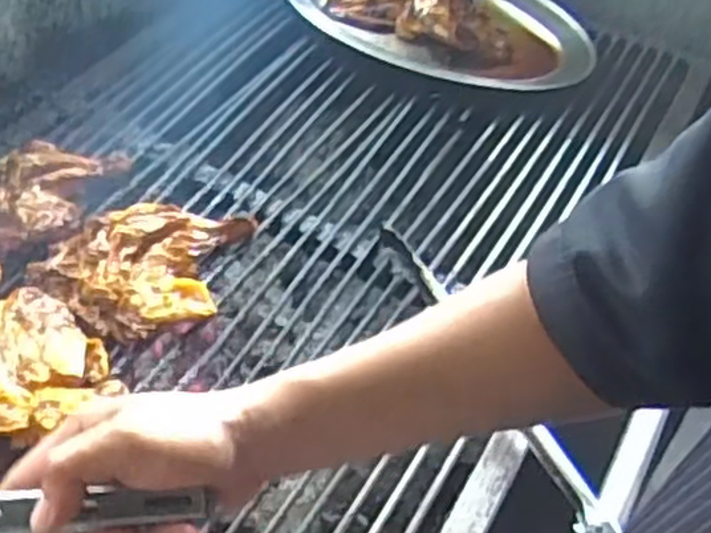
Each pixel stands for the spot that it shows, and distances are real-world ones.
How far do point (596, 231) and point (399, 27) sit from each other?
56.4 cm

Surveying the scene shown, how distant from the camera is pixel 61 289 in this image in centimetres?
67.6

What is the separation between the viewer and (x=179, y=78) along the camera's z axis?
2.864 feet

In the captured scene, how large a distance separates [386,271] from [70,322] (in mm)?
264

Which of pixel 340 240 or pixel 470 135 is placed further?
pixel 470 135

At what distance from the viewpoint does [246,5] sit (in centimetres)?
94.1

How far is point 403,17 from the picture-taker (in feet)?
3.07

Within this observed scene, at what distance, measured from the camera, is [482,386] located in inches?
17.62

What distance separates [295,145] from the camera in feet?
2.76

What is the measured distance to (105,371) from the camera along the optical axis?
638 millimetres

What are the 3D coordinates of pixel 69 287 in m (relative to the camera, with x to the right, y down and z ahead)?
(-0.227, 0.016, 0.676)

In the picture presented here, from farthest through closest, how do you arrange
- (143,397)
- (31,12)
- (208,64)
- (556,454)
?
(208,64) → (31,12) → (556,454) → (143,397)

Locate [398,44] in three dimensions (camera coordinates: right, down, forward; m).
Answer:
(0.047, -0.242, 0.928)

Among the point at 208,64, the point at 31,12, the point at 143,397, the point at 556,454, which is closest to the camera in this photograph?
the point at 143,397

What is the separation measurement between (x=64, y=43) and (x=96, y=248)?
0.28 m

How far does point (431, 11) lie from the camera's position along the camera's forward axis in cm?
92.1

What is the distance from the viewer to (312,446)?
1.442 ft

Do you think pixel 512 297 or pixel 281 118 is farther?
pixel 281 118

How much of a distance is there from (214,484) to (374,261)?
0.35 m

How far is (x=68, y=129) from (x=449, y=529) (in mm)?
528

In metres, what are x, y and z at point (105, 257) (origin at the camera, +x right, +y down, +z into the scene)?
(-0.205, -0.007, 0.699)

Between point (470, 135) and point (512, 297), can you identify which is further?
point (470, 135)

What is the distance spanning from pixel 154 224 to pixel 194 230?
3.4 cm
